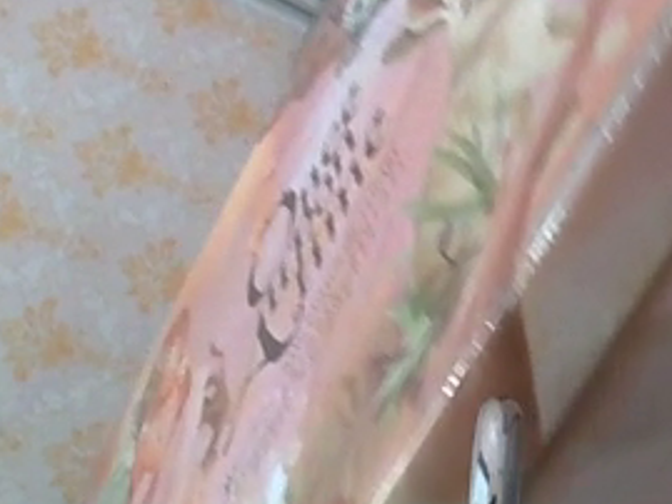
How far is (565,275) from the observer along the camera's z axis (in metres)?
0.100

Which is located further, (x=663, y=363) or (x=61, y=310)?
(x=61, y=310)

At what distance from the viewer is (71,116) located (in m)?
0.765

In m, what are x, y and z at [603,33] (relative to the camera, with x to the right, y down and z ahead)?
(0.029, -0.024, 0.104)

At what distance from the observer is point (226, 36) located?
2.673 ft

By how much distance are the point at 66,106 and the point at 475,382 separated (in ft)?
2.303

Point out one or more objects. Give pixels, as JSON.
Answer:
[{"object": "small metal key", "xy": [495, 490]}]

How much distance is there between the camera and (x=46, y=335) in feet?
2.418

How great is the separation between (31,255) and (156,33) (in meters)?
0.197

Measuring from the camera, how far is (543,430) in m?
0.107

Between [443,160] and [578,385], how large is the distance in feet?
0.143

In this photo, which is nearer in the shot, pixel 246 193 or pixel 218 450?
pixel 218 450

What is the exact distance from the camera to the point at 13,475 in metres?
0.718

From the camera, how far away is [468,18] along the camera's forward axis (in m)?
0.149

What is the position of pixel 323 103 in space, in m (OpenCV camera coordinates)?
(-0.002, -0.033, 0.222)

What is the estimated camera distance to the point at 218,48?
2.660 feet

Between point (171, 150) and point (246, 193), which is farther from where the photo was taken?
point (171, 150)

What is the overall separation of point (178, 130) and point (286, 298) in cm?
62.0
